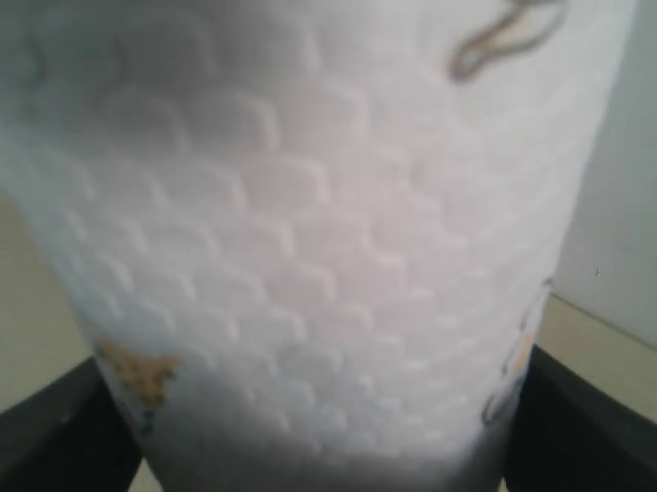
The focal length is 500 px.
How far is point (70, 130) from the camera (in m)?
0.047
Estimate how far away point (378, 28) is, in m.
0.041
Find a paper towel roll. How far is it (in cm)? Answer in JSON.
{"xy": [295, 205], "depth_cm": 4.8}
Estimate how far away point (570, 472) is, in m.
0.075
